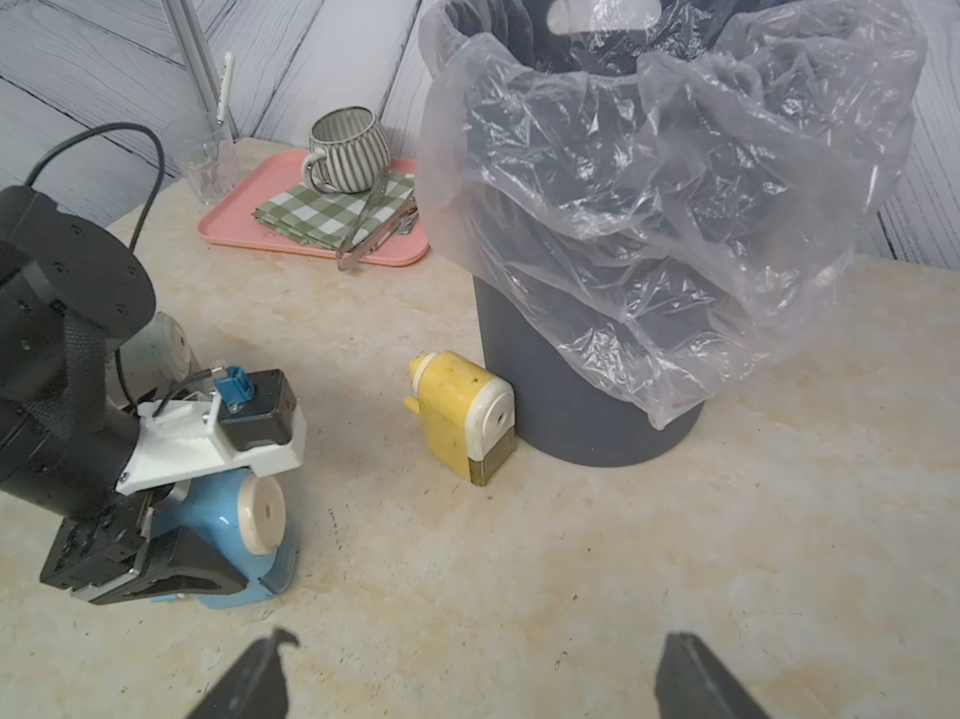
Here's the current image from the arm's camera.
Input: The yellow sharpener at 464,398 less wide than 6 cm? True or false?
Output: False
